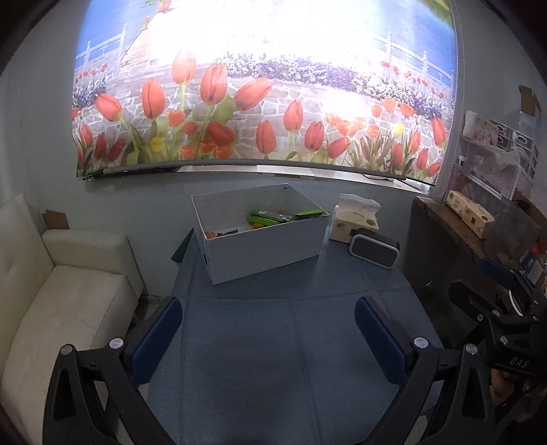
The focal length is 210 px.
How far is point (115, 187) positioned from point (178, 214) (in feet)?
0.966

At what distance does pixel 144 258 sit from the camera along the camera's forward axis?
83.1 cm

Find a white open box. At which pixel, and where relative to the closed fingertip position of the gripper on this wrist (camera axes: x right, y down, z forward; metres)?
(267, 245), offset (-0.006, -0.017, 0.304)

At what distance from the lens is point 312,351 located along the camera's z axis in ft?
1.052

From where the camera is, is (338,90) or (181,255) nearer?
(338,90)

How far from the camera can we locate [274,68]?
0.448 meters

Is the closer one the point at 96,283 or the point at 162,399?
the point at 162,399

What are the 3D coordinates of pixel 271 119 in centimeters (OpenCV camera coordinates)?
(0.4, -33.6, 53.6)

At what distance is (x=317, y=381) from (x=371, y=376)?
10.0 centimetres

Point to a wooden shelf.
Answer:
[455,226]

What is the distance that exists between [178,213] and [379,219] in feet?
2.609

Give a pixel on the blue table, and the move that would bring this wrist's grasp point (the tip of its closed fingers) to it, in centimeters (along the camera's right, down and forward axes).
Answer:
[274,359], offset (0.7, 16.7, 17.4)

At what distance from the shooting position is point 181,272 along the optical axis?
0.450m

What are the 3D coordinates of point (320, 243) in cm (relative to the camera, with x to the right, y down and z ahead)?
(12.7, 1.7, 51.8)

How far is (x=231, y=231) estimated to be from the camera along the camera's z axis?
58.0 centimetres

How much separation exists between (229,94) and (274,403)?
0.699 metres

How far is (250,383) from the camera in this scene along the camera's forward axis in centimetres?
26.6

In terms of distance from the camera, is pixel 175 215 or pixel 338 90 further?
pixel 175 215

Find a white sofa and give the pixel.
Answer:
[68, 301]

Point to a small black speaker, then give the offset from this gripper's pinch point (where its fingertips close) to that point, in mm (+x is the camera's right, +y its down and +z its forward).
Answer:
(374, 250), offset (276, 1, 375)

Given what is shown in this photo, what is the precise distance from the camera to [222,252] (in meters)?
0.392

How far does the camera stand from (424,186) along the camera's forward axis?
2.431 ft

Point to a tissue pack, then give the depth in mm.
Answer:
[356, 223], 551 mm
